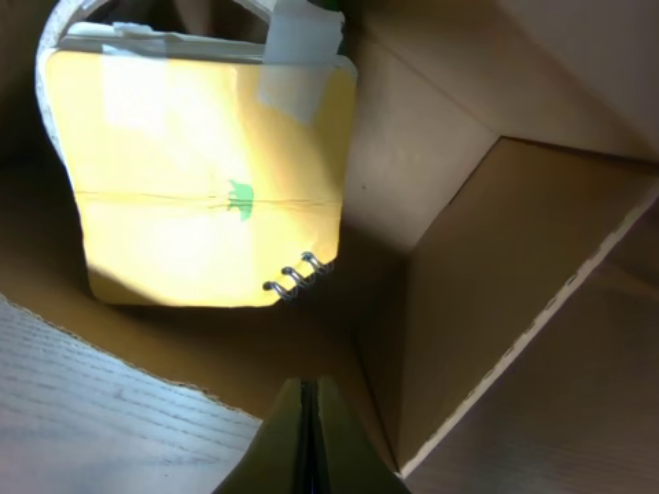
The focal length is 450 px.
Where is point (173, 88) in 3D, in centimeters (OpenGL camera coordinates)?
(-4.1, 4.1, -11.4)

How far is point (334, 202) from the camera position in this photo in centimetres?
13.8

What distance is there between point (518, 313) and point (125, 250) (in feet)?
0.42

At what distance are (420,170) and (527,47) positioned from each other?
0.10 meters

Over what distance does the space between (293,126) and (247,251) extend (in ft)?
0.14

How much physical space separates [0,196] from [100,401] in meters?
0.14

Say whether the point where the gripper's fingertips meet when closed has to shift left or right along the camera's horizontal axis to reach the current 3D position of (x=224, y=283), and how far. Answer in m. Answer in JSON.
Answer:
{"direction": "left", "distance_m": 0.031}

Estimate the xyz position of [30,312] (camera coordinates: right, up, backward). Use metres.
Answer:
(-0.084, -0.018, -0.121)

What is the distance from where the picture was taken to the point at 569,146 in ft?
0.56

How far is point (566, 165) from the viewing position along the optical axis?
0.17 metres

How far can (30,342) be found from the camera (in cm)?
23.3

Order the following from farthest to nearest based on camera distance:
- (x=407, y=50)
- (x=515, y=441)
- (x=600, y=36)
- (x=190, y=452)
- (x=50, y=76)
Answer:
(x=515, y=441)
(x=190, y=452)
(x=407, y=50)
(x=600, y=36)
(x=50, y=76)

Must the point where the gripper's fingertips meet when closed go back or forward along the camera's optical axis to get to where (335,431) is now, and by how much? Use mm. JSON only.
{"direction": "back", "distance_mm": 28}

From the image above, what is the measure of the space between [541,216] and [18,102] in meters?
0.20

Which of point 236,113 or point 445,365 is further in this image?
point 445,365

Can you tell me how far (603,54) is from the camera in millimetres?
130

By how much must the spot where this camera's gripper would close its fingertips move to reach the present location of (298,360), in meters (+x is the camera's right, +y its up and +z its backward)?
(-0.010, -0.014, -0.094)

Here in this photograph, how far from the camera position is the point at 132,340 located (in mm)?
138

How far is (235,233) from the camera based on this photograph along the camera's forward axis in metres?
0.14

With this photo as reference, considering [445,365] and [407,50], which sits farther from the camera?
[407,50]

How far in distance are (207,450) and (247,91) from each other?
23.2 centimetres

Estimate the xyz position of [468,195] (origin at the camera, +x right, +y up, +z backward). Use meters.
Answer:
(0.068, 0.025, -0.221)

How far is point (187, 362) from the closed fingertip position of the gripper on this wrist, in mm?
66

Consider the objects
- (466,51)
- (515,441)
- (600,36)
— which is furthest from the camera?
(515,441)

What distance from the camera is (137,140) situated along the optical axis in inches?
4.74

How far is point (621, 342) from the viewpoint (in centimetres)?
28.0

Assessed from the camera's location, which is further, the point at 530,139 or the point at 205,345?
the point at 530,139
